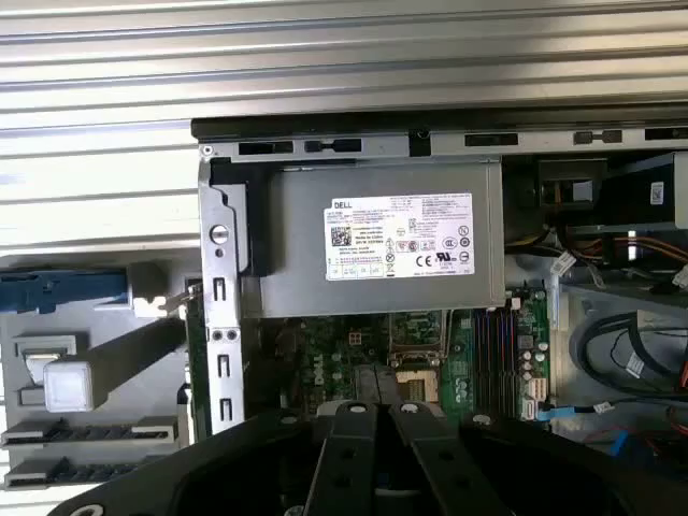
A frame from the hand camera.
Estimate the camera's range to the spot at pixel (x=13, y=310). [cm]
22.1
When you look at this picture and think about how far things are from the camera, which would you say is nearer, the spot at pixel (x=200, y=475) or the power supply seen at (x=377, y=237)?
spot at pixel (x=200, y=475)
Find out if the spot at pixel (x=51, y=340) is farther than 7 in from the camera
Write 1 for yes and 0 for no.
1
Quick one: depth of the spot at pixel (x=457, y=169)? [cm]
22.1
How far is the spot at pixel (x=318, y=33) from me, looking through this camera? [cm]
36.6
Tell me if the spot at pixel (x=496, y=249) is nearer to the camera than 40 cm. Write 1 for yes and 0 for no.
1
